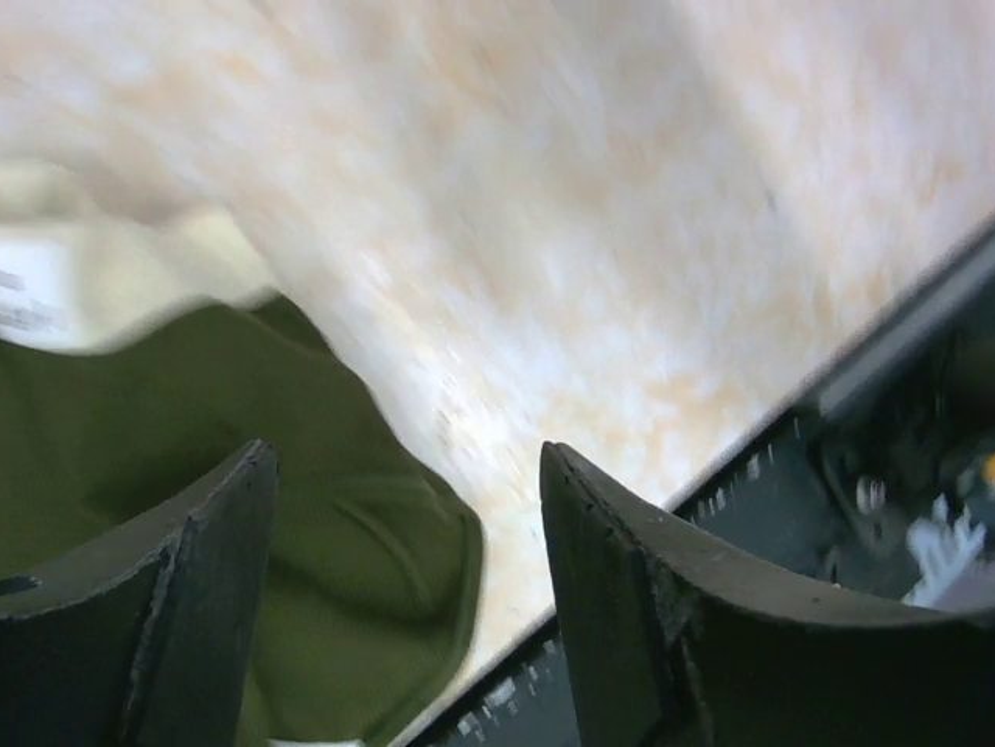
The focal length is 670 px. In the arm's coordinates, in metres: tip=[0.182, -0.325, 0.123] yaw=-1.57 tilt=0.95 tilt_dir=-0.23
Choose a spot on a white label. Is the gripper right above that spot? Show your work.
White label: at (13, 273)
Spot straight below the gripper: (324, 440)
Error right in the image ≈ -0.091 m
Error up in the image ≈ 0.047 m
Image right, in the arm's axes = (cos(yaw), sin(yaw)) = (cos(-1.57), sin(-1.57)) = (0.001, -1.000)
Image up, in the arm's axes = (-sin(yaw), cos(yaw)) = (1.000, 0.001)
Move = error right · image right + error up · image up = -0.091 · (0.001, -1.000) + 0.047 · (1.000, 0.001) = (0.047, 0.091) m
Target = tip + move = (0.182, -0.325) + (0.047, 0.091) = (0.229, -0.234) m
Distance to move = √(0.047² + 0.091²) = 0.102 m
Lined up (within 0.02 m)? 0.102 ≥ 0.02, so no
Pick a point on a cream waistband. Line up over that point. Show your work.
Cream waistband: at (67, 276)
Spot straight below the gripper: (324, 440)
Error right in the image ≈ -0.077 m
Error up in the image ≈ 0.047 m
Image right, in the arm's axes = (cos(yaw), sin(yaw)) = (cos(-1.57), sin(-1.57)) = (0.001, -1.000)
Image up, in the arm's axes = (-sin(yaw), cos(yaw)) = (1.000, 0.001)
Move = error right · image right + error up · image up = -0.077 · (0.001, -1.000) + 0.047 · (1.000, 0.001) = (0.047, 0.077) m
Target = tip + move = (0.182, -0.325) + (0.047, 0.077) = (0.229, -0.248) m
Distance to move = √(0.047² + 0.077²) = 0.090 m
Lined up already (within 0.02 m)? 0.090 ≥ 0.02, so no
